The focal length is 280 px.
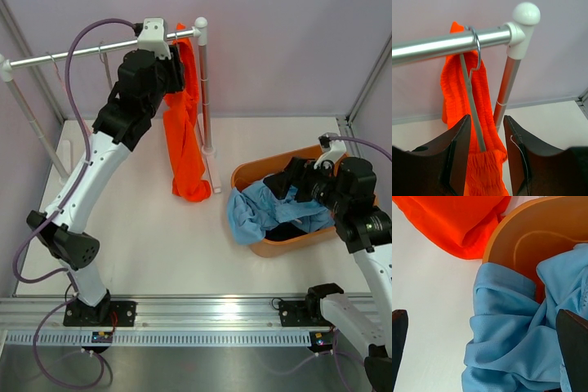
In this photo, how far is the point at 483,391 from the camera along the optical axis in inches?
10.47

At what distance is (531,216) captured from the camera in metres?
0.315

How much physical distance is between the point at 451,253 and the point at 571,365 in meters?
0.372

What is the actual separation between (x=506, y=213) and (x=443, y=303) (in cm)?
21.1

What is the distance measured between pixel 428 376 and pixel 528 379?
0.273 metres

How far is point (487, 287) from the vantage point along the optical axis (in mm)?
295

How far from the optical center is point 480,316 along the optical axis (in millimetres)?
287

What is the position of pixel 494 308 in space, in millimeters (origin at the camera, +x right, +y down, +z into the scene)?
(4, 15, 295)

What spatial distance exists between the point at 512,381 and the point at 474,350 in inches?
1.96

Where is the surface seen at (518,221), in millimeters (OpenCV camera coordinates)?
(32, -84, 314)

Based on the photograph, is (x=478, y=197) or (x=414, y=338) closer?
(x=478, y=197)

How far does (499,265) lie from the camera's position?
328mm

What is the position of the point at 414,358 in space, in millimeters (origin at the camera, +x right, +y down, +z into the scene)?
(-146, 124, 532)

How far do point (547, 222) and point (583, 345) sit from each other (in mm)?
246

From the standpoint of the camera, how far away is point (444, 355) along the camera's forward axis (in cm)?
50.2

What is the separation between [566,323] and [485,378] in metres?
0.158

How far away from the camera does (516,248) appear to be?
34.4 centimetres

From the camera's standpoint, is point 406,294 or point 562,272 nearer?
point 562,272

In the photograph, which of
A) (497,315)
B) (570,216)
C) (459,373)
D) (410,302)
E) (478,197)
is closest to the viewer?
(497,315)

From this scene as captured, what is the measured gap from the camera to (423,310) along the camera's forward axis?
0.551 meters

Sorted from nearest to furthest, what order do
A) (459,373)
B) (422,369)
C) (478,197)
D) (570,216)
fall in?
(570,216) → (478,197) → (459,373) → (422,369)

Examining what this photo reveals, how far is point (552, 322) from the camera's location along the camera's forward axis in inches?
12.90

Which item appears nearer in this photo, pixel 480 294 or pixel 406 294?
pixel 480 294
